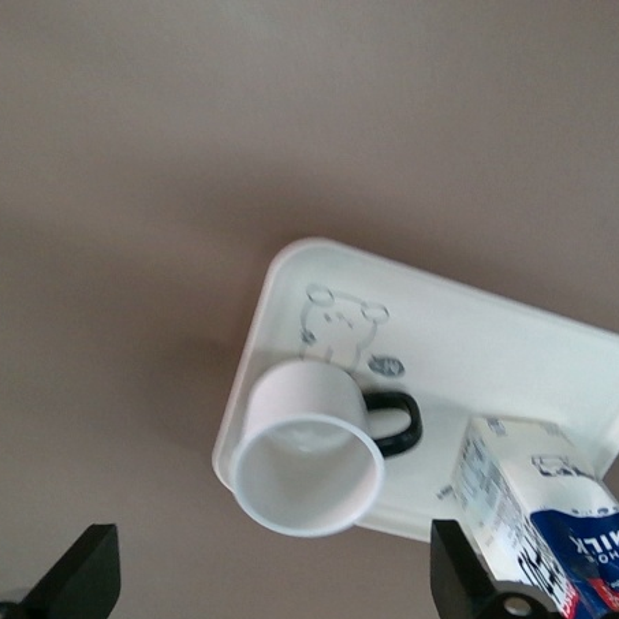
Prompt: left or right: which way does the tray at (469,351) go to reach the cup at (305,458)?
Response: Left.

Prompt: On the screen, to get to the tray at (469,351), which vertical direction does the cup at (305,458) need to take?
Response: Up.

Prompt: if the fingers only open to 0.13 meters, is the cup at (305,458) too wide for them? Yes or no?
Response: No.

